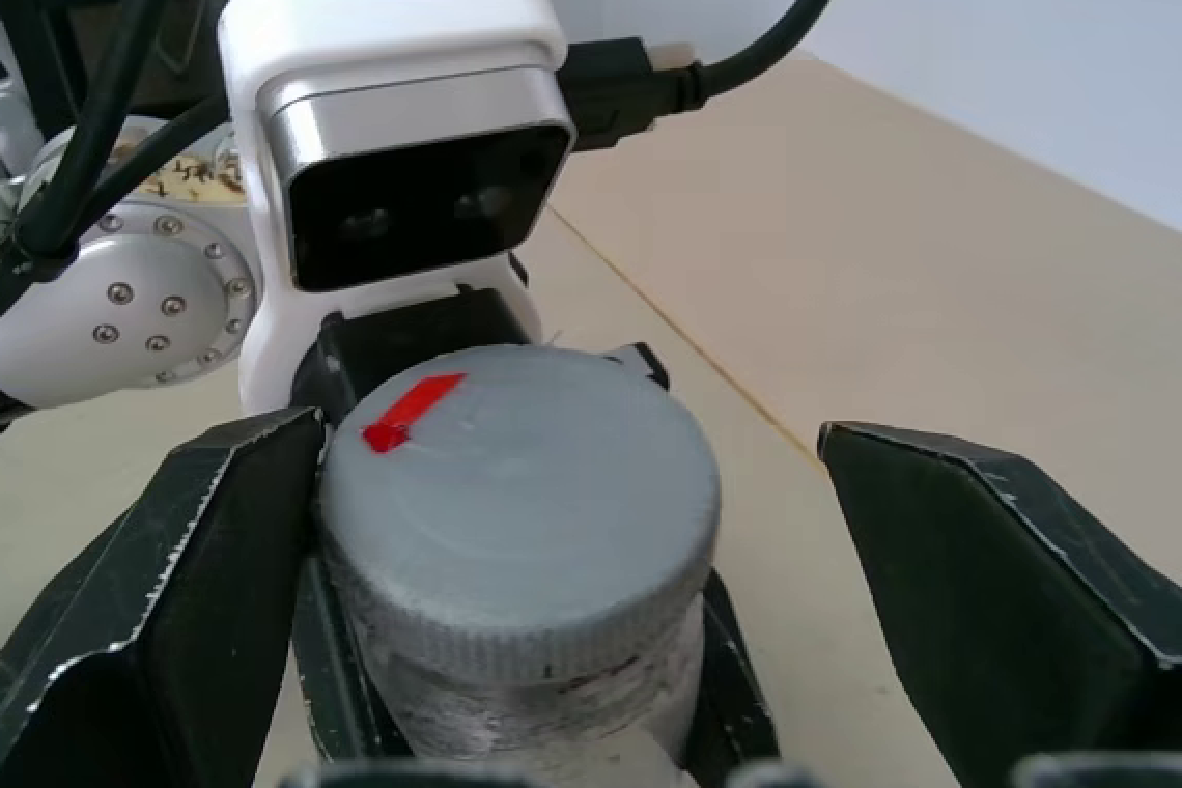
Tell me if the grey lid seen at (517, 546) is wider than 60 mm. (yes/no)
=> No
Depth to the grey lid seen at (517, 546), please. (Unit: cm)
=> The camera is 8.6 cm from the grey lid seen at (517, 546).
